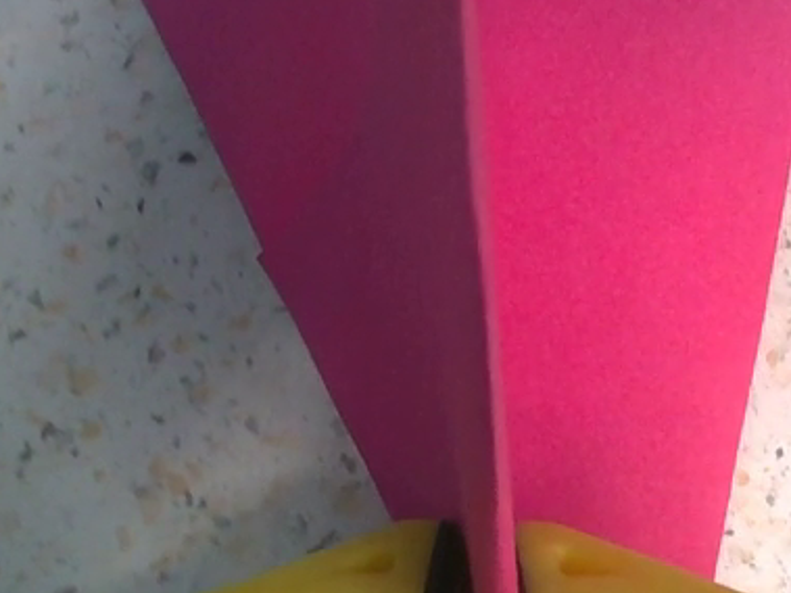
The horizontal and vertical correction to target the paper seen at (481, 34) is 0.0 cm right and 4.8 cm up.
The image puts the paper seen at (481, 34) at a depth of 12.4 cm.
